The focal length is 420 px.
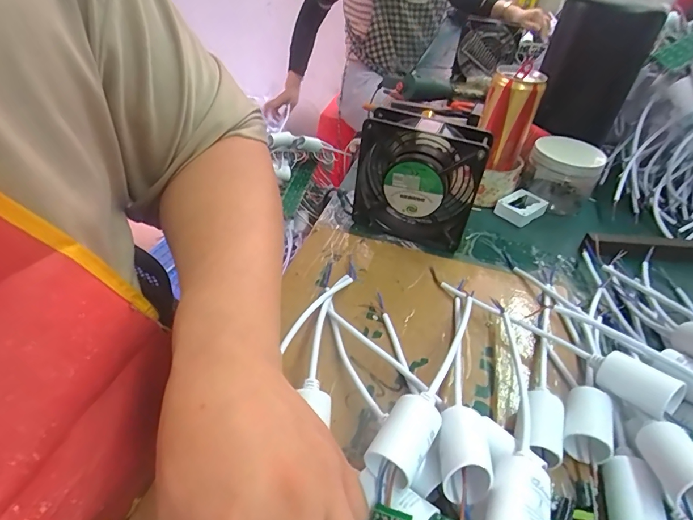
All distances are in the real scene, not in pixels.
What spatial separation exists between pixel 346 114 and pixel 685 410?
1204mm

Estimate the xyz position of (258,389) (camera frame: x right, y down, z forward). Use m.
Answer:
(-0.043, 0.063, 0.204)

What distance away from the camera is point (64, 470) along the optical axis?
0.640 feet

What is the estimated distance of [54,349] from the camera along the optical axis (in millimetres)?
189

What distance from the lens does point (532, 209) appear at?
1.598 feet

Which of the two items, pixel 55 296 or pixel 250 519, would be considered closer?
pixel 250 519

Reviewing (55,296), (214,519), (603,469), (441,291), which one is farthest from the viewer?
(441,291)

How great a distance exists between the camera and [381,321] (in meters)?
0.355

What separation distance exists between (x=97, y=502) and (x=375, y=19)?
128.3 cm

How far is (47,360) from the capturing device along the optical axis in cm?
18.7

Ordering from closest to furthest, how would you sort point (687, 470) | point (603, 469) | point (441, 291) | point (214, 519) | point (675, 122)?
point (214, 519) → point (687, 470) → point (603, 469) → point (441, 291) → point (675, 122)

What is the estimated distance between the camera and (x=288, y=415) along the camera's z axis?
0.199m

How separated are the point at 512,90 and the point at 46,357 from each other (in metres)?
0.479

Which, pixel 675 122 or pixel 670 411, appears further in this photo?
pixel 675 122

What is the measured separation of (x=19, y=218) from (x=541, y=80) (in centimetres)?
47.8

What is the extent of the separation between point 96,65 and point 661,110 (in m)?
0.609

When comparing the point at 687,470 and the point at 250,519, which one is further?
the point at 687,470

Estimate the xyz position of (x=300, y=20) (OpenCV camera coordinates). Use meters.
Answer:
(-0.144, -0.756, 1.316)

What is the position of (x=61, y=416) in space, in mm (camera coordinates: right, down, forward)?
(-129, 71, 189)

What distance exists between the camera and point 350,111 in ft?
4.301

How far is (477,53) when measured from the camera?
84.5 cm

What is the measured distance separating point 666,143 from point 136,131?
621 mm

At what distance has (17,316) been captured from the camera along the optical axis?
182 millimetres
